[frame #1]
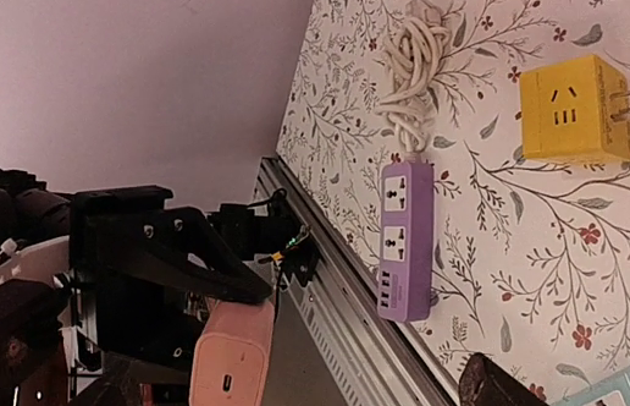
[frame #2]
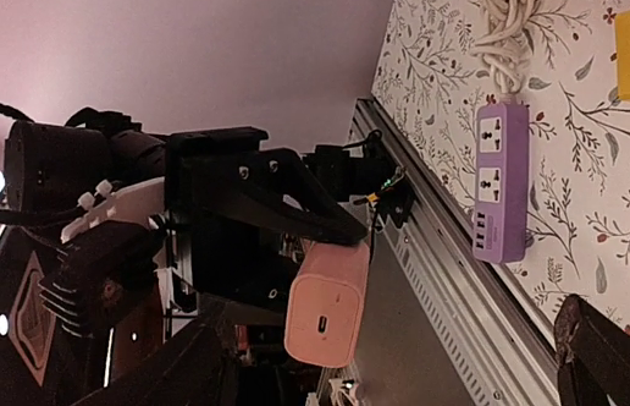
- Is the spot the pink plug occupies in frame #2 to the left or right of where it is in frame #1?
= right
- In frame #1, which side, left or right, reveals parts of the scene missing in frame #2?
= right
